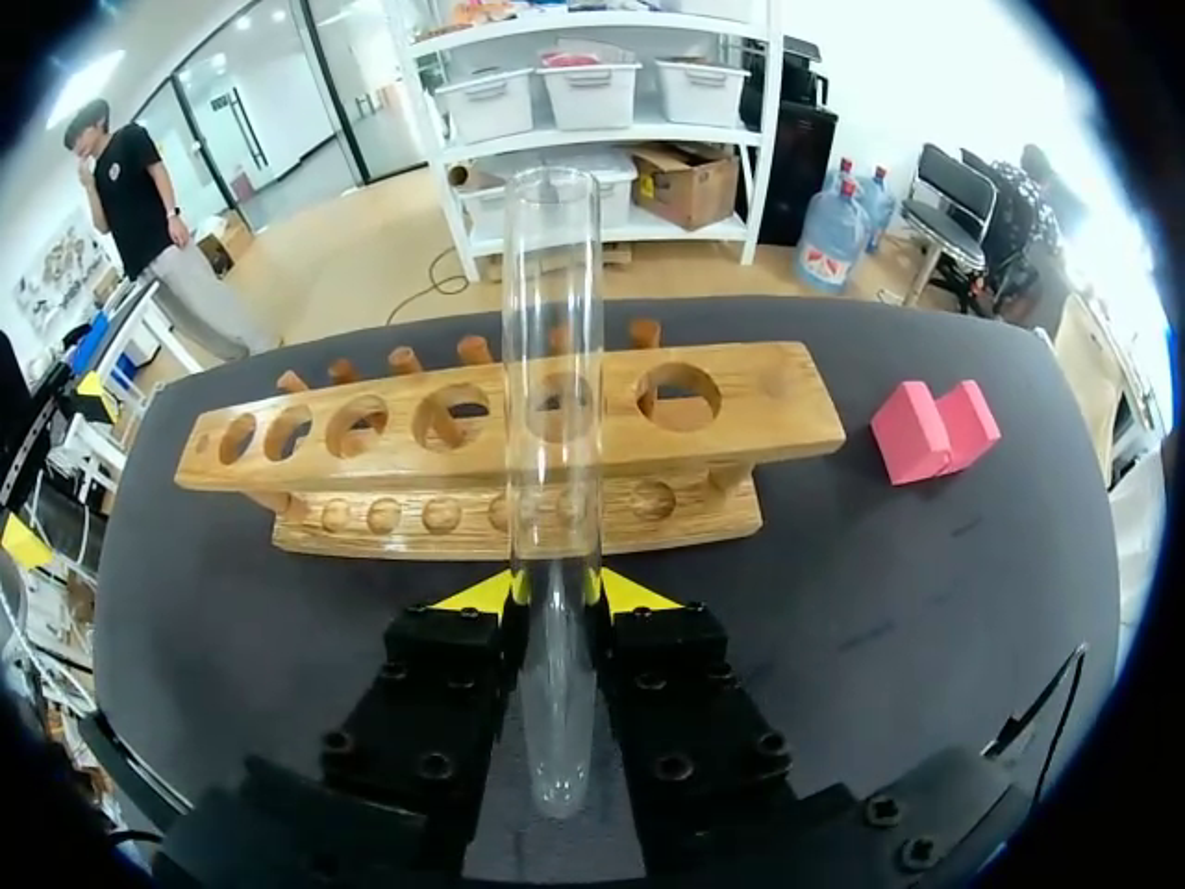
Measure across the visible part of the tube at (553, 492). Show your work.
Physical size: about 2.1 cm
Endpoints: (508, 492), (600, 492)
Apparent size = 600 - 508 = 92 px
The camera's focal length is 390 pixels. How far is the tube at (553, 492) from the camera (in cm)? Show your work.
Distance = focal length * physical size / apparent size = 390 * 2.1 / 92 = 8.9 cm
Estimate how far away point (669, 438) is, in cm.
9.0
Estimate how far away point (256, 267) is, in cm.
211.5
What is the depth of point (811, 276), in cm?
128.2
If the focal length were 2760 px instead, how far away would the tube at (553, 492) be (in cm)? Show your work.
Distance = focal length * physical size / apparent size = 2760 * 2.1 / 92 = 63.0 cm
